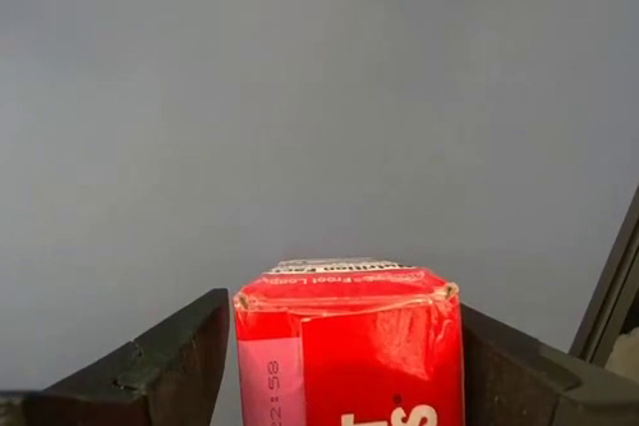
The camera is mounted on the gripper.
Question: What's the distance between the gripper's fingertips and the red cereal box located at [348, 321]? (in m)
Answer: The red cereal box located at [348, 321] is 0.036 m away.

